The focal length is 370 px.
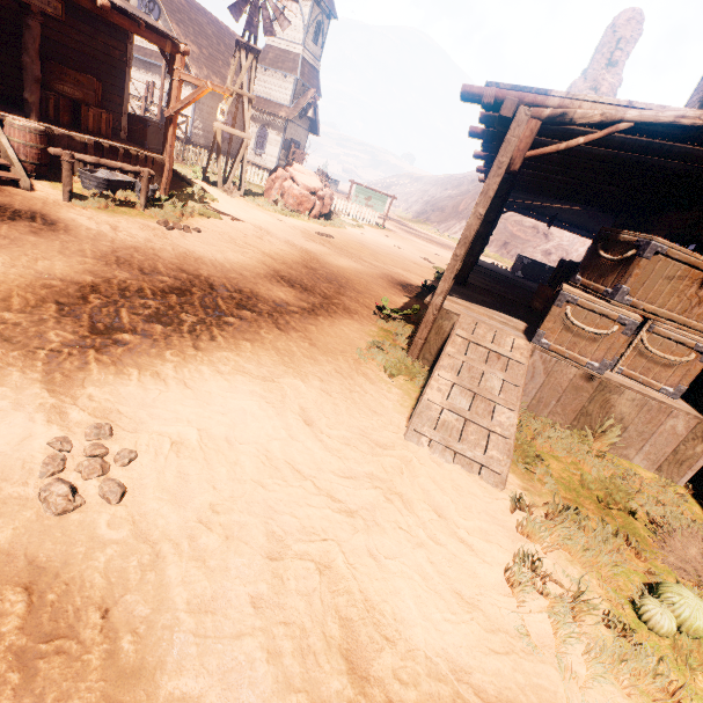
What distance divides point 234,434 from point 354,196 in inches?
989

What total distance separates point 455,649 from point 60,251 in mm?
6262

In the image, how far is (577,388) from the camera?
17.0ft

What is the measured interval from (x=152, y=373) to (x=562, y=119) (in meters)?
5.21

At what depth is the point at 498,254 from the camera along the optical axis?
4423 centimetres

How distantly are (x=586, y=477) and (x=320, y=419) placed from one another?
315cm

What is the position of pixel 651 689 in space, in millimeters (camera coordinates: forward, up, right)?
(2304, -2098, 1860)

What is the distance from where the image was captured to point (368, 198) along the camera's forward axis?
1005 inches

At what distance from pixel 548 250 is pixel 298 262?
41617 mm

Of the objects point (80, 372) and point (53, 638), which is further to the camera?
point (80, 372)

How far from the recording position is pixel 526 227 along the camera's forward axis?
45405 mm

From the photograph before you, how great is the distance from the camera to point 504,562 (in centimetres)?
282

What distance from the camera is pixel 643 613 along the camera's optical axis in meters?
2.73

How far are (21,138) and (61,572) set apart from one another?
9218mm

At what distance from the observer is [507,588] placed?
8.65 ft

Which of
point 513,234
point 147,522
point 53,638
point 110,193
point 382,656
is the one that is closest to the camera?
point 53,638

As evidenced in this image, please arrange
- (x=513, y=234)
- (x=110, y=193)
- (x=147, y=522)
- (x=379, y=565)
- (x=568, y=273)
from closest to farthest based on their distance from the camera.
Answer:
(x=147, y=522) → (x=379, y=565) → (x=568, y=273) → (x=110, y=193) → (x=513, y=234)

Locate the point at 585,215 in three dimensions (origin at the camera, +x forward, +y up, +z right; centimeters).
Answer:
(1438, 522, 901)

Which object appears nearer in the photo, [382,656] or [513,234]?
[382,656]

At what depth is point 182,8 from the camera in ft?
87.5

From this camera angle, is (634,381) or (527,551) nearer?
(527,551)

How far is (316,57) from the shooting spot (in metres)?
31.4

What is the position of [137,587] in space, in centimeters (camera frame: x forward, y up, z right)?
(186, -119, -108)
